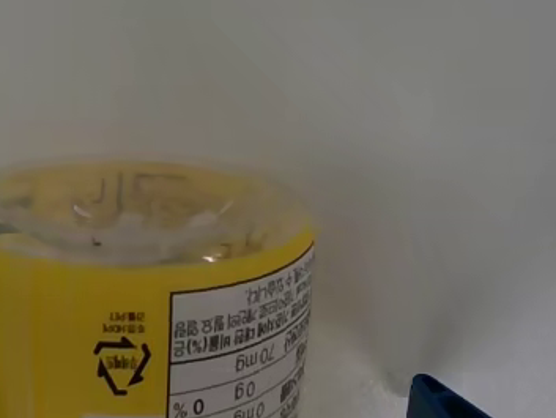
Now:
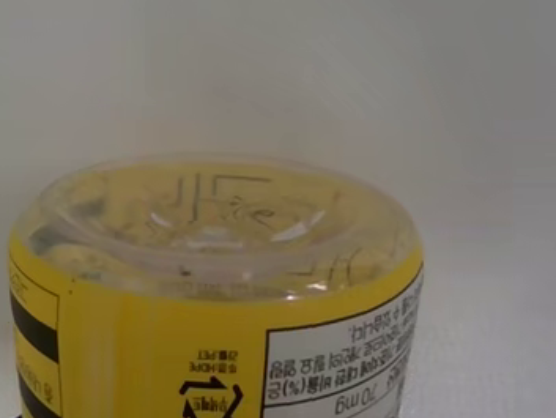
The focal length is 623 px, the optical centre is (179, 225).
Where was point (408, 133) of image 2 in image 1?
[346, 109]
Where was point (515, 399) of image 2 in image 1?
[467, 373]
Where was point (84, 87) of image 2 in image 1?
[32, 73]
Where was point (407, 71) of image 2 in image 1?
[341, 48]
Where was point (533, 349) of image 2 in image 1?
[481, 322]
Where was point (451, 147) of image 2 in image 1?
[388, 122]
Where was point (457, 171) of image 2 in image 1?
[396, 145]
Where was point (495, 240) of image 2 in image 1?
[437, 214]
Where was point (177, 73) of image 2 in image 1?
[119, 57]
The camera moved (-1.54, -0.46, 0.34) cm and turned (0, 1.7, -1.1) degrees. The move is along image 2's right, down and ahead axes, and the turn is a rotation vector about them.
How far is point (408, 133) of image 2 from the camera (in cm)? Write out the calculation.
In image 1: (346, 109)
Lens distortion: small
With the camera's turn undone = (346, 109) rotated by (0, -1.7, 1.1) degrees = (329, 113)
Shift in x = 329 − 408 = -79 px
Pixels from centre = 329 − 179 = 150 px
Depth = (focal length × move right − pixels from centre × move ahead) ÷ shift = (623 × (-1.54) − 150 × 0.34) ÷ (-79) = (-959.42 − 51) ÷ (-79) = -1010.42 ÷ (-79) = 12.8 cm
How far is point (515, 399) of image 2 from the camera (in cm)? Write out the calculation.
In image 1: (467, 373)
Lens distortion: small
With the camera's turn undone = (467, 373) rotated by (0, -1.7, 1.1) degrees = (442, 376)
Shift in x = 442 − 515 = -73 px
Pixels from centre = 442 − 179 = 263 px
Depth = (focal length × move right − pixels from centre × move ahead) ÷ shift = (623 × (-1.54) − 263 × 0.34) ÷ (-73) = (-959.42 − 89.42) ÷ (-73) = -1048.84 ÷ (-73) = 14.4 cm
